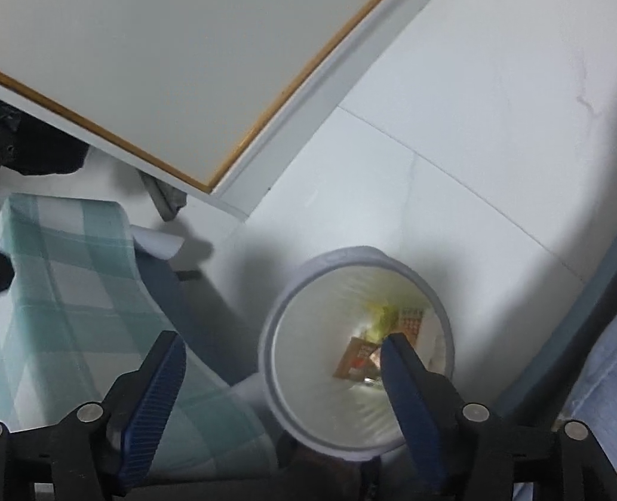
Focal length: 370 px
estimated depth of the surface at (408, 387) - 94 millimetres.
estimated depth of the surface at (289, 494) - 323 millimetres.
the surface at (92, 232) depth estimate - 469 millimetres.
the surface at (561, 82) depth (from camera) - 490 millimetres.
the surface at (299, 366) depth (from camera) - 427 millimetres.
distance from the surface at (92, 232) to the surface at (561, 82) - 815 millimetres.
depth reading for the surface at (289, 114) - 605 millimetres.
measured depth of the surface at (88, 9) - 288 millimetres.
